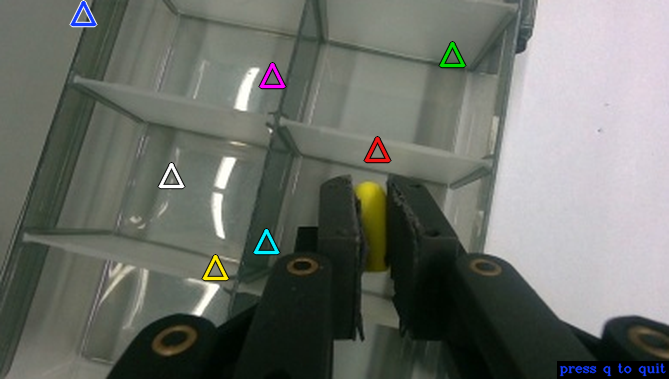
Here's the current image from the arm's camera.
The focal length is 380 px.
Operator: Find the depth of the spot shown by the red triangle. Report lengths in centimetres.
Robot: 11.5
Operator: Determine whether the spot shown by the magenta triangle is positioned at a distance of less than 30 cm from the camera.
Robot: Yes.
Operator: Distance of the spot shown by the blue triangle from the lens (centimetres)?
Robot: 15.5
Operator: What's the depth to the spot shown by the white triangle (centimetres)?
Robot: 15.0
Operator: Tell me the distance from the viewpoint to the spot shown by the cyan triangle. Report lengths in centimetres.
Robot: 13.3
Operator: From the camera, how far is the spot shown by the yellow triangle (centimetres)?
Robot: 13.0
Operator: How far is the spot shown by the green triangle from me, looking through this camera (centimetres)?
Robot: 14.3
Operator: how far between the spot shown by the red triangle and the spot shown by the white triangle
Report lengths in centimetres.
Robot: 8.6
